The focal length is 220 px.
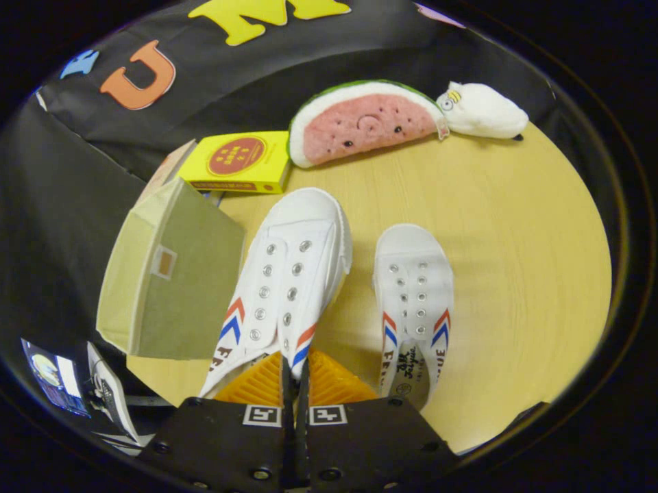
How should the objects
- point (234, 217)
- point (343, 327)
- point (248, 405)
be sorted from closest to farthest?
1. point (248, 405)
2. point (343, 327)
3. point (234, 217)

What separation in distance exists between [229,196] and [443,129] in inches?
18.48

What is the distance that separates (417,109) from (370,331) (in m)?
0.38

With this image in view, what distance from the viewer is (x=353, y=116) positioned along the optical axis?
28.8 centimetres

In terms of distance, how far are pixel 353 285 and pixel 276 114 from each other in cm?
55.6

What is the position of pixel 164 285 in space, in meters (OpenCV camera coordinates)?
(-0.193, 0.054, 0.204)

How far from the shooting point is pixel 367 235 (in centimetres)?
29.7

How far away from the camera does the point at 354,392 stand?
0.266ft

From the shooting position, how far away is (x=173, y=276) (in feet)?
0.72

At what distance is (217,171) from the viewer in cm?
37.3

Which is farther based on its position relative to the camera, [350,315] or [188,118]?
[188,118]

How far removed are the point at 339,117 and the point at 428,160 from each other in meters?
0.17

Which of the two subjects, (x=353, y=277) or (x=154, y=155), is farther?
(x=154, y=155)

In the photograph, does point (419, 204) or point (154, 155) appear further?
point (154, 155)

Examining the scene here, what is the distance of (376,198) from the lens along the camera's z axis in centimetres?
31.7

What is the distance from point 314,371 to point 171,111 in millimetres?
797

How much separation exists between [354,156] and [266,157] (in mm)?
168

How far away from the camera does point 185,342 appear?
215mm

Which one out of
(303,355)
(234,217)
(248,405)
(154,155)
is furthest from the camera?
(154,155)

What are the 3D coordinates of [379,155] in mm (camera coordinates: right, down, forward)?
(96, -188, 361)

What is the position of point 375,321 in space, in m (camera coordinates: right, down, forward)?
(0.057, 0.100, 0.243)

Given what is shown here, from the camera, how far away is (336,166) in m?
0.38

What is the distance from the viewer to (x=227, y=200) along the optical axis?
1.441 feet
